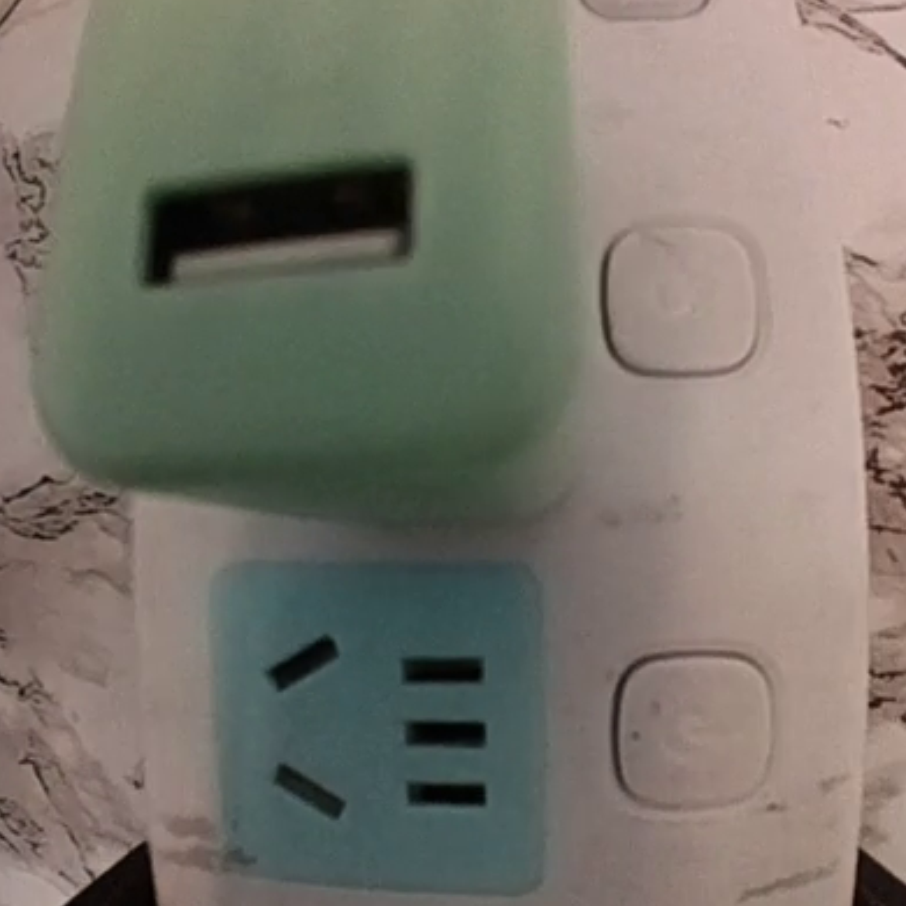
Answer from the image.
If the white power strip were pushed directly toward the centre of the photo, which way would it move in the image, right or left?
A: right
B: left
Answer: B
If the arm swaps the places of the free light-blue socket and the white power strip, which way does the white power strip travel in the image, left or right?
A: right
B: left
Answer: B
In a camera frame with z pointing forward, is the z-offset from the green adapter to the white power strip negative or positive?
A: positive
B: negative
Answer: A
